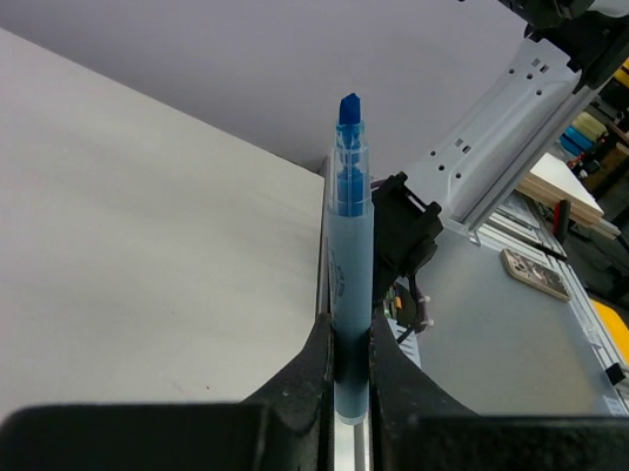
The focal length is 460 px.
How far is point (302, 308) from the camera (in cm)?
49.9
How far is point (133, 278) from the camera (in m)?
0.415
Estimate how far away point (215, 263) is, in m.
0.479
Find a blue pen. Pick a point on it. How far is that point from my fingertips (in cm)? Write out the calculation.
Where the fingertips would meet: at (351, 324), depth ≈ 14.9 cm
Blue pen: at (348, 204), depth ≈ 10.1 cm
Ahead = object depth - fingertip depth = 10.1 - 14.9 = -4.8 cm
Right of the fingertips ≈ 0.0 cm
Down from the fingertips ≈ -3.2 cm
Distance = sqrt(ahead^2 + right^2 + down^2) = sqrt((-4.8)^2 + 0.0^2 + (-3.2)^2) = 5.8 cm
